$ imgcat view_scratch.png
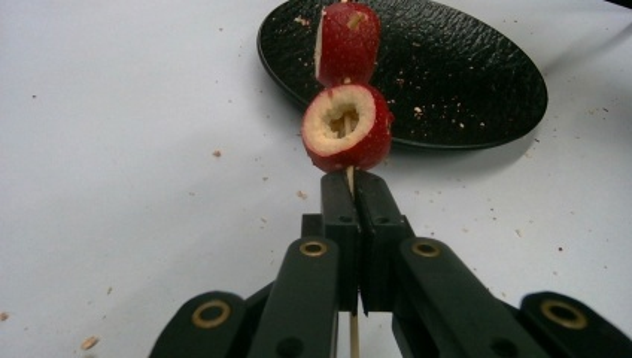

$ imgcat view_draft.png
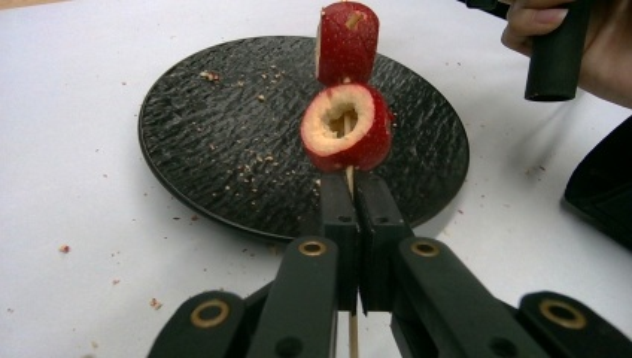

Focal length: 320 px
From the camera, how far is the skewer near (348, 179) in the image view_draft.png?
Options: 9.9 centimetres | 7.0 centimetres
9.9 centimetres
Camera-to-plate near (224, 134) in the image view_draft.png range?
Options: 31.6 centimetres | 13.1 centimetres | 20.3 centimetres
20.3 centimetres
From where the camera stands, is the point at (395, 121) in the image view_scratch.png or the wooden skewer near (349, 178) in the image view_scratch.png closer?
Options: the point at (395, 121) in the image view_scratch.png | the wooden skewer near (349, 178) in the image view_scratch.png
the wooden skewer near (349, 178) in the image view_scratch.png
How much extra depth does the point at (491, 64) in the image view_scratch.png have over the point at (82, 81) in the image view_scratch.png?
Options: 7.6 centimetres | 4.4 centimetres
4.4 centimetres
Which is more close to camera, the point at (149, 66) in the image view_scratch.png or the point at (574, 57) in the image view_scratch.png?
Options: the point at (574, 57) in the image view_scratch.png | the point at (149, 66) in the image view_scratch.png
the point at (149, 66) in the image view_scratch.png
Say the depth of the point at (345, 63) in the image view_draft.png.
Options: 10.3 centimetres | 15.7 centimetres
10.3 centimetres
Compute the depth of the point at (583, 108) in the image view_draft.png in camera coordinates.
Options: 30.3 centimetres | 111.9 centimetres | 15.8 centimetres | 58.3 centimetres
30.3 centimetres
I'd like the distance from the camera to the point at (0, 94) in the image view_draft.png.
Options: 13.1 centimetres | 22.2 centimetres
22.2 centimetres
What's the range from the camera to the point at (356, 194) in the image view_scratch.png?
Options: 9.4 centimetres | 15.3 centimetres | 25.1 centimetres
9.4 centimetres
